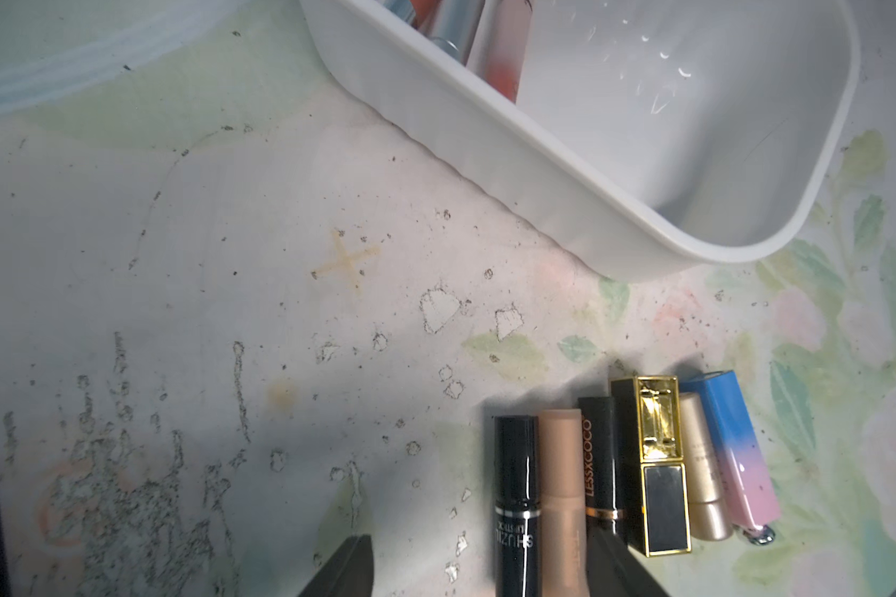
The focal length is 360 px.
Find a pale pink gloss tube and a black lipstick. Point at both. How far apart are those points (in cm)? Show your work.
Pale pink gloss tube: at (502, 68), depth ~ 16.7 cm
Black lipstick: at (516, 491), depth ~ 15.7 cm
Gap across the image ~ 18.1 cm
Depth gap = 16.7 - 15.7 = 1.0 cm
Straight-line distance = sqrt(gap across the image**2 + depth gap**2) = sqrt(18.1**2 + 1.0**2) = 18.1 cm
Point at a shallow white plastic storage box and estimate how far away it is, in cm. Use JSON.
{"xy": [659, 148], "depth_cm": 21.0}
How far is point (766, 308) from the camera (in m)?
0.213
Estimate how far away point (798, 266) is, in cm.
22.1
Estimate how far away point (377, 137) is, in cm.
18.0
